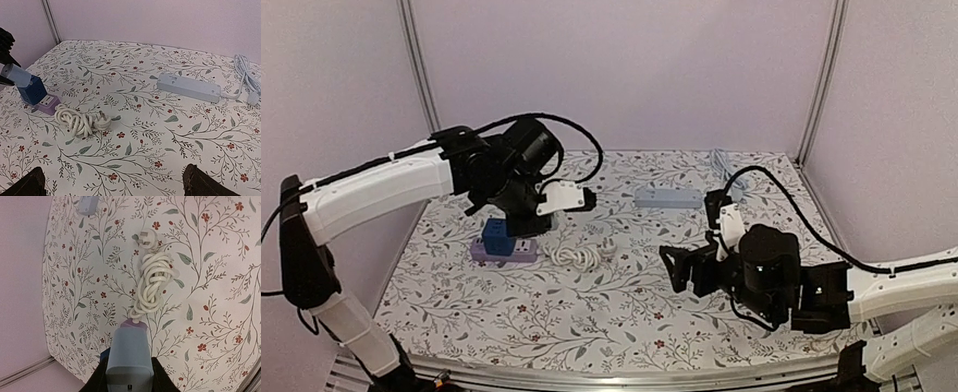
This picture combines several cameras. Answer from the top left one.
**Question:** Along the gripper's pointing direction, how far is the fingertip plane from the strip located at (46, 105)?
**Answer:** 12.0 in

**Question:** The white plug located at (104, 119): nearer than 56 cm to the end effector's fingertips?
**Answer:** yes

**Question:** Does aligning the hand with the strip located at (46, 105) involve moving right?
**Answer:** no

